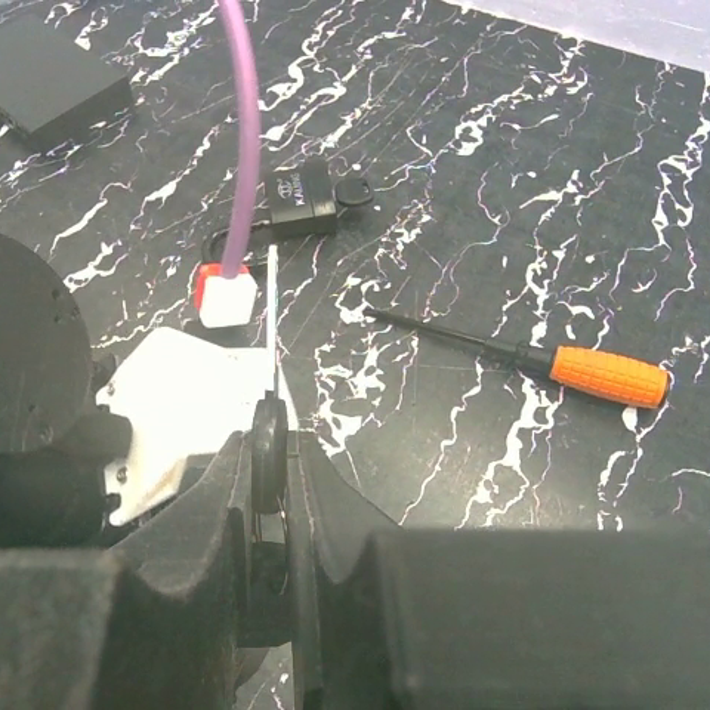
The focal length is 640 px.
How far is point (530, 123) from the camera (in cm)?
52.9
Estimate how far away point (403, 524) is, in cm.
35.6
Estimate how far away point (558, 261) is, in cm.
44.9
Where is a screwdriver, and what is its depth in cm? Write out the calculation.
Pixel: (608, 376)
Opposite edges: (368, 316), (666, 390)
Apparent size = √((666 − 368)² + (390 − 316)²) = 307 px
Physical size ≈ 18.2 cm
Depth = focal length × physical size / apparent size = 640 × 18.2 / 307 = 37.9 cm
